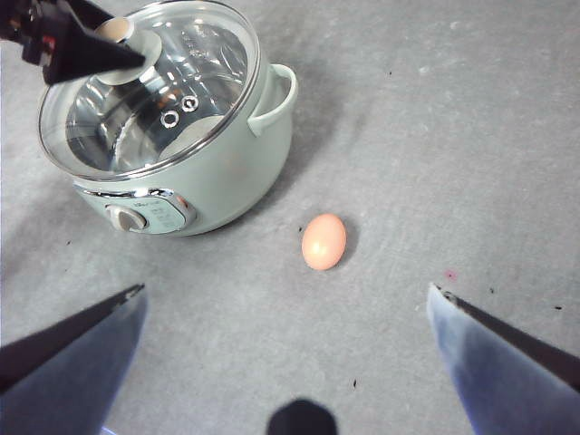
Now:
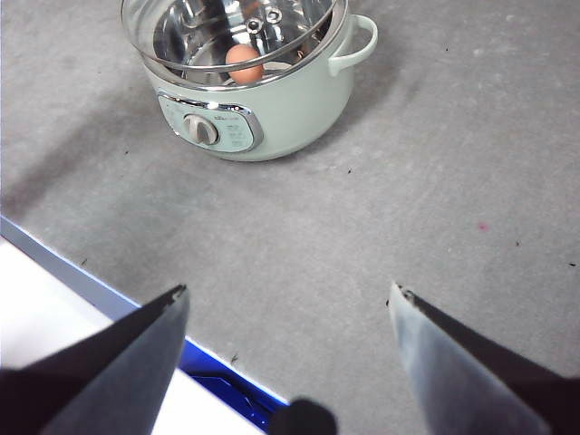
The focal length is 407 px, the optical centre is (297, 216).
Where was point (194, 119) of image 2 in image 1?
[114, 209]
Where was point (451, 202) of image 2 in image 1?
[413, 250]
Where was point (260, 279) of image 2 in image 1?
[214, 372]
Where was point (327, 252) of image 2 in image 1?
[284, 329]
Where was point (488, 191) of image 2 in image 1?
[453, 231]
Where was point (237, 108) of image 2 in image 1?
[157, 191]
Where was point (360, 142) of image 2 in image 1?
[308, 194]
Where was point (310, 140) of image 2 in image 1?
[252, 203]
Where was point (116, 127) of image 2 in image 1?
[57, 215]
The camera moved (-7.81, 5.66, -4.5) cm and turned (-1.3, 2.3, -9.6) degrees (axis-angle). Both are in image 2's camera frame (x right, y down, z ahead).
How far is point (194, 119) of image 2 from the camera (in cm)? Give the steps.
Same point in image 1: (114, 209)
Lens distortion: small
With the camera's turn undone = (114, 209) rotated by (1.3, -2.3, 9.6) degrees = (98, 167)
Parallax in x = 98 - 194 = -96 px
Pixels from centre = 98 - 297 = -199 px
Depth = (focal length * move right - pixels from centre * move ahead) / parallax = (407 * (-7.81) - (-199) * (-4.5)) / (-96) = (-3178.67 - 895.5) / (-96) = -4074.17 / (-96) = 42.4 cm
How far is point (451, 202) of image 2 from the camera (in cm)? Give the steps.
Same point in image 1: (413, 250)
Lens distortion: small
With the camera's turn undone = (413, 250) rotated by (1.3, -2.3, 9.6) degrees = (389, 258)
Parallax in x = 389 - 451 = -62 px
Pixels from centre = 389 - 297 = 92 px
Depth = (focal length * move right - pixels from centre * move ahead) / parallax = (407 * (-7.81) - 92 * (-4.5)) / (-62) = (-3178.67 - (-414)) / (-62) = -2764.67 / (-62) = 44.6 cm
